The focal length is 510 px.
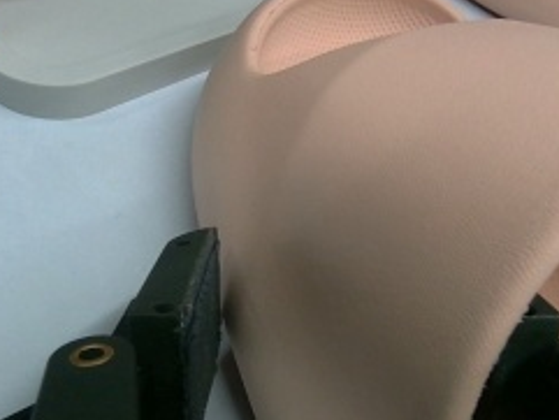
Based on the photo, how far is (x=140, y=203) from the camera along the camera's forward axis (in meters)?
0.138

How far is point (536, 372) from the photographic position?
0.069 meters

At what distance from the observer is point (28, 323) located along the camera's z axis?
0.109 m

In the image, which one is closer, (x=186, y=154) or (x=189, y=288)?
(x=189, y=288)

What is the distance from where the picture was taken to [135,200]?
13.8 centimetres

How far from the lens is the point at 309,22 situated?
0.155 m

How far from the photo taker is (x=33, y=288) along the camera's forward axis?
0.374 ft

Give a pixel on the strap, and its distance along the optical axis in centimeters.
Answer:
(432, 189), 6.4 centimeters

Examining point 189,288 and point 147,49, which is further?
point 147,49

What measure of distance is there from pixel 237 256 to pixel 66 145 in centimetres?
7.8

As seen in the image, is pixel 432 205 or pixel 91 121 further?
pixel 91 121

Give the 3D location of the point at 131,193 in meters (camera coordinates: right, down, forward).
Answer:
(-0.041, -0.004, 0.139)

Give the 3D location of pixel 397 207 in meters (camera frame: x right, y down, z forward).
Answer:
(0.016, 0.000, 0.067)

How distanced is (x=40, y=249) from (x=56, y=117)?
0.153 ft

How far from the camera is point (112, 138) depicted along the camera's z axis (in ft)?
0.492

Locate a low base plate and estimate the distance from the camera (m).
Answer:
[133,35], 0.171 m

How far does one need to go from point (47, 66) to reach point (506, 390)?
0.144 metres

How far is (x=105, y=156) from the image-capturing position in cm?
14.5
